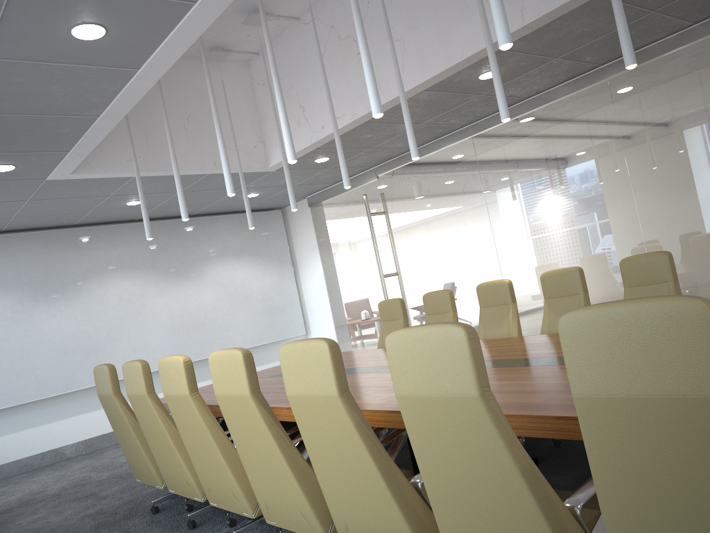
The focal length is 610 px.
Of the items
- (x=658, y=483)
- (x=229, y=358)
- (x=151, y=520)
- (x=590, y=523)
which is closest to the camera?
(x=658, y=483)

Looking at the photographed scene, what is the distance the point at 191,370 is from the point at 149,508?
8.08 ft

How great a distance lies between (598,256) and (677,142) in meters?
1.52

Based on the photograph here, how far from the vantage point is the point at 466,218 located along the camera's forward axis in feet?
28.6

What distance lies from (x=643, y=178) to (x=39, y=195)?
7046 millimetres

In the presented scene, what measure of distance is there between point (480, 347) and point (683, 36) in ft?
18.6

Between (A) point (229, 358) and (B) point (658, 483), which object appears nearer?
(B) point (658, 483)

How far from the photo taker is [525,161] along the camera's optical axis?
25.8 ft

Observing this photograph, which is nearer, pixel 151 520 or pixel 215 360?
pixel 215 360

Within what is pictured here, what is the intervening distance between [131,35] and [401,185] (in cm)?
603

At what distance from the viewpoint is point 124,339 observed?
32.2ft

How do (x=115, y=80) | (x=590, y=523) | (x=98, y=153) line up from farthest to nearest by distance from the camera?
(x=98, y=153)
(x=115, y=80)
(x=590, y=523)

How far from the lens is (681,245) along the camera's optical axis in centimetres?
654

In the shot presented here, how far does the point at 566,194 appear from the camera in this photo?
749 centimetres

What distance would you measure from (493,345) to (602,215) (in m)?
2.90

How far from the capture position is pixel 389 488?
2725mm

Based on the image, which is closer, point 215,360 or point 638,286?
point 215,360

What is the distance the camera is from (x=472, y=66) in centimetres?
603

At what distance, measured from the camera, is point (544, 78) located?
22.7 ft

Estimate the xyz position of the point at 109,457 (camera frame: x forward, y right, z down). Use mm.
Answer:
(8625, -3438, 2680)

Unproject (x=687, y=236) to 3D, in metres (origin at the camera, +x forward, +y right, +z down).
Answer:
(6.48, 3.51, -0.32)

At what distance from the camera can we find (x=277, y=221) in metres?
12.0

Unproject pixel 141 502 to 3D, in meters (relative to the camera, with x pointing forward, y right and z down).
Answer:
(5.96, -2.07, 2.29)
